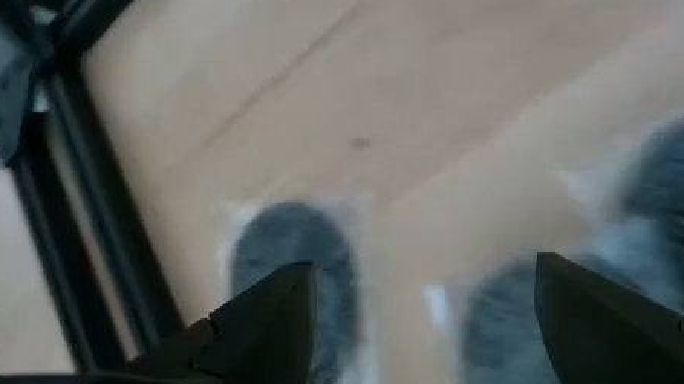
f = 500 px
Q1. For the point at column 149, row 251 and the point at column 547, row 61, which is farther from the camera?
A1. The point at column 149, row 251.

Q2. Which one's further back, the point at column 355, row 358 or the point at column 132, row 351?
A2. The point at column 132, row 351.

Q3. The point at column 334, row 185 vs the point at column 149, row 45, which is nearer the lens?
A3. The point at column 334, row 185.

